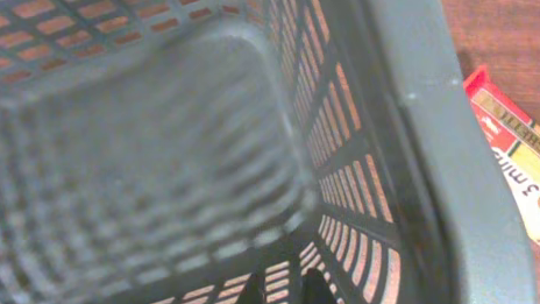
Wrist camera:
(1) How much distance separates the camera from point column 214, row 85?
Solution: 14.1 in
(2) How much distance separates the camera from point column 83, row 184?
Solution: 14.4 in
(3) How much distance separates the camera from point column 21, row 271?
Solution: 14.4 in
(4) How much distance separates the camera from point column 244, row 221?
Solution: 13.6 in
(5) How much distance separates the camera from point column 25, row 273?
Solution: 14.3 in
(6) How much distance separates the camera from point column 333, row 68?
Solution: 5.8 in
